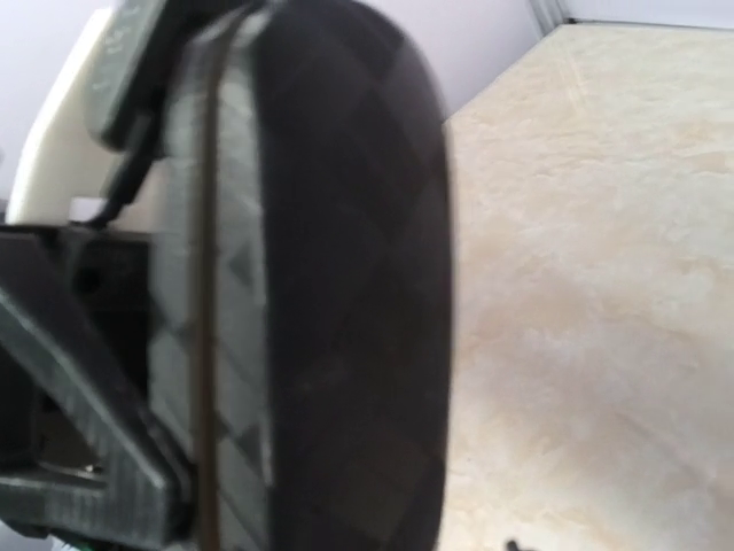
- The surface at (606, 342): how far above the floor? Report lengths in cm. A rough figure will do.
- approximately 0 centimeters
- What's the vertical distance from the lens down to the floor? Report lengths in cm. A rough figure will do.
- approximately 31 centimeters
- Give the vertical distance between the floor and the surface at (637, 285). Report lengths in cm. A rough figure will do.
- approximately 0 centimeters
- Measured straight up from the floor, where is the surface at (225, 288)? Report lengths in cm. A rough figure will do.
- approximately 27 centimeters
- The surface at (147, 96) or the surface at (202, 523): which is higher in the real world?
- the surface at (147, 96)
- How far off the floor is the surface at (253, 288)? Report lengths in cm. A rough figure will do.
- approximately 27 centimeters
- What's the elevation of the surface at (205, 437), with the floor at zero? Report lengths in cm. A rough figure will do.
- approximately 25 centimeters
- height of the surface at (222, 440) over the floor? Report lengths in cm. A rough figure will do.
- approximately 25 centimeters
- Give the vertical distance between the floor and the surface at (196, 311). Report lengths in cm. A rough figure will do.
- approximately 27 centimeters
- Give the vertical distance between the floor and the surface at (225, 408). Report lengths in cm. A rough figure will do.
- approximately 26 centimeters
